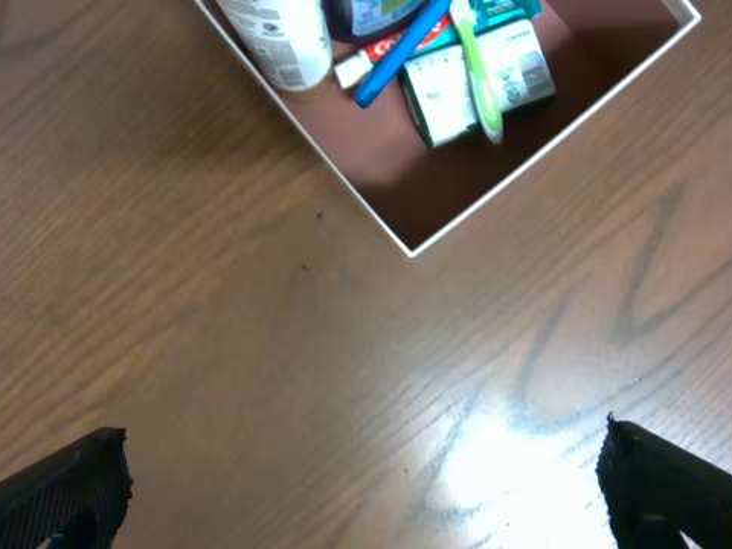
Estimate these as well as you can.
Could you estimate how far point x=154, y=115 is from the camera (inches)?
14.0 inches.
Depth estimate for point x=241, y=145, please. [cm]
35.4 centimeters.
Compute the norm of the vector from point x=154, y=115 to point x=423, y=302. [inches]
9.3 inches.
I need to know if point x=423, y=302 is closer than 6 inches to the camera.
No.
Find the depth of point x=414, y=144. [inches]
13.7 inches.
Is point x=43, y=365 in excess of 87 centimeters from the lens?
No.
